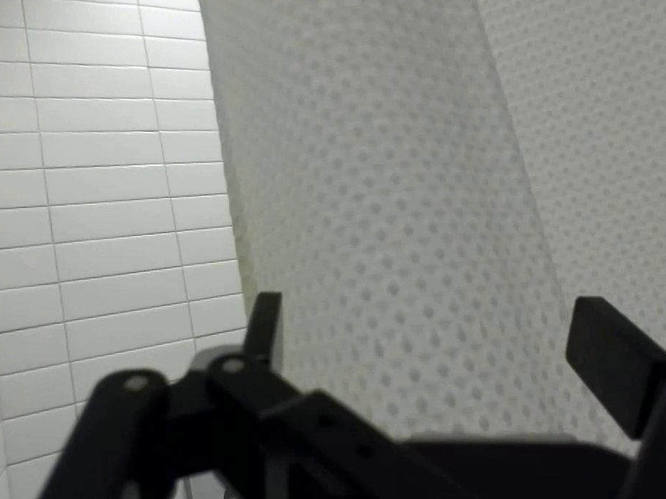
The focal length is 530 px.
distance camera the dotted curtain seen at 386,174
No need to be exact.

It's 0.19 meters away.

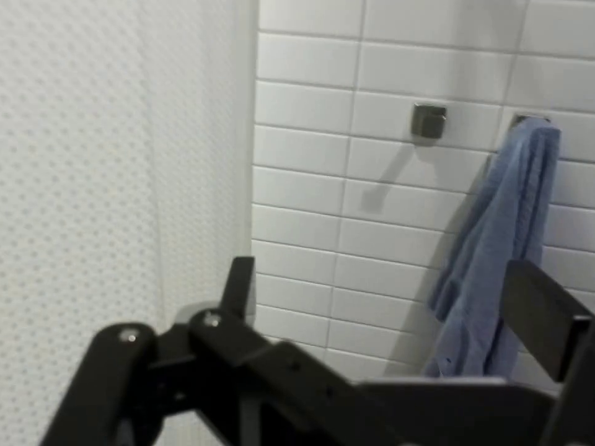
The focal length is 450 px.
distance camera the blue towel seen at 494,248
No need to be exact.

It's 0.79 meters away.

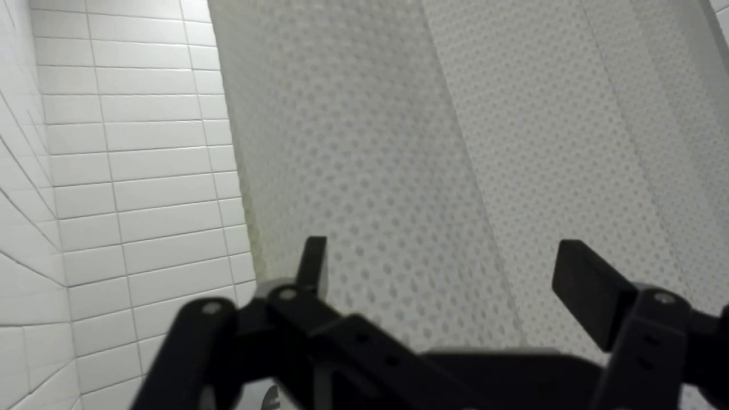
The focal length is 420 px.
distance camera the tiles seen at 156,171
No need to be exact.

It's 1.11 meters away.

